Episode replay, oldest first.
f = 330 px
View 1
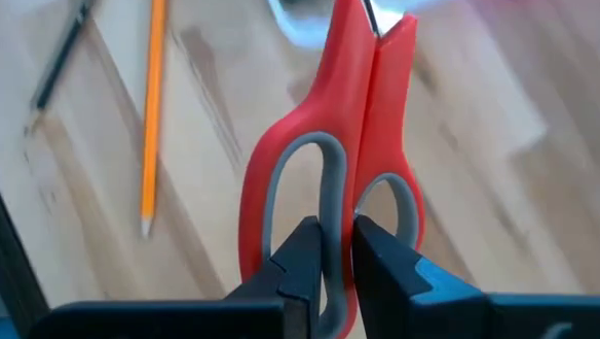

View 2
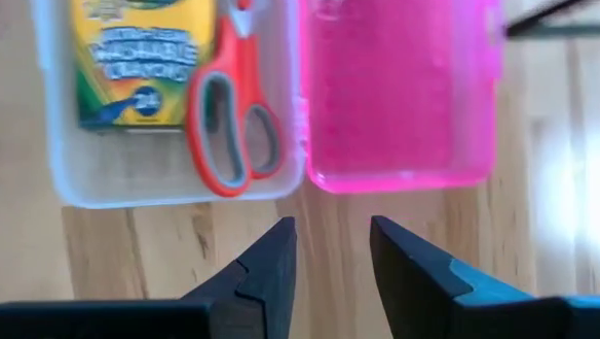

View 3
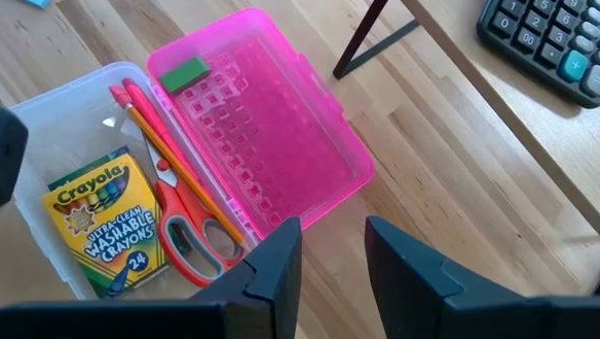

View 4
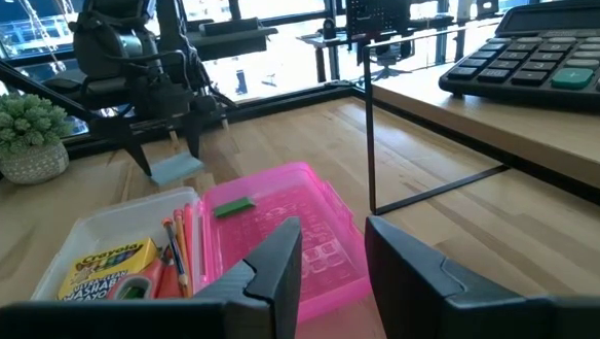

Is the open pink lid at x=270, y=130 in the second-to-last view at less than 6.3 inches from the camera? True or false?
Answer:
False
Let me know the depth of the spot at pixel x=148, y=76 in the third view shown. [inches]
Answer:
Roughly 12.3 inches.
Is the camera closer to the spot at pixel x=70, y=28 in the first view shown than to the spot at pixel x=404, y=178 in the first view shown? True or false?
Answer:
False
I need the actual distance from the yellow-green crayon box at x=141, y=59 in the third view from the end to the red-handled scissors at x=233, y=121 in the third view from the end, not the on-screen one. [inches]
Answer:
2.3 inches
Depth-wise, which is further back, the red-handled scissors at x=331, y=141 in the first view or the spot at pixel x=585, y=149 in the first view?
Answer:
That would be the spot at pixel x=585, y=149 in the first view.
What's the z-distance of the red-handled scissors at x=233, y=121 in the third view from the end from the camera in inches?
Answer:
The depth is 7.5 inches.
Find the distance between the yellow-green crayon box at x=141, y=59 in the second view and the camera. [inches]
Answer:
About 7.2 inches from the camera.
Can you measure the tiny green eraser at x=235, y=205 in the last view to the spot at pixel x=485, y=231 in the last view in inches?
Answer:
The distance is about 10.8 inches.
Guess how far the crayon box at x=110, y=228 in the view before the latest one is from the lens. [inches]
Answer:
Maybe 10.5 inches.
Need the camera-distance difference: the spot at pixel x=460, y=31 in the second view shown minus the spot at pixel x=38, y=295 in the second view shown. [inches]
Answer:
About 1.7 inches.
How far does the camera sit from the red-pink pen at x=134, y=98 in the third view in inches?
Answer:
Around 12.2 inches.
